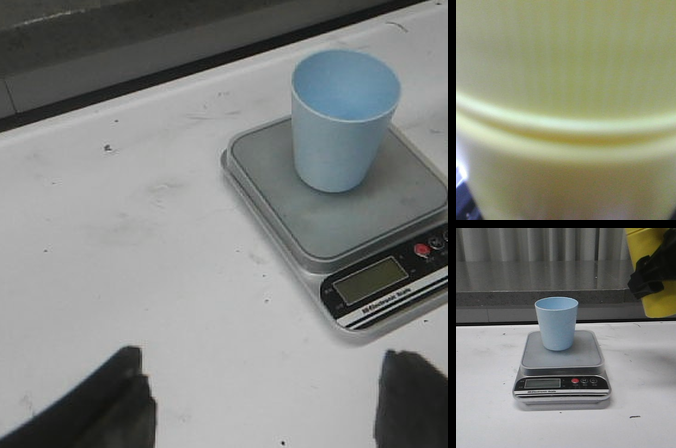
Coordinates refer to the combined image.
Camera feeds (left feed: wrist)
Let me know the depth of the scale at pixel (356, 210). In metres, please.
0.440 m

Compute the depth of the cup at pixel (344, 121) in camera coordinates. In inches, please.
14.7 in

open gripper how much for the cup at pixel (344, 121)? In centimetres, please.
6.6 cm

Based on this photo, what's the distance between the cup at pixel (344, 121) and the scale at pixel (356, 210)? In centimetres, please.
8.6 cm

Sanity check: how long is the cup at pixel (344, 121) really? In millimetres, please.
101 mm

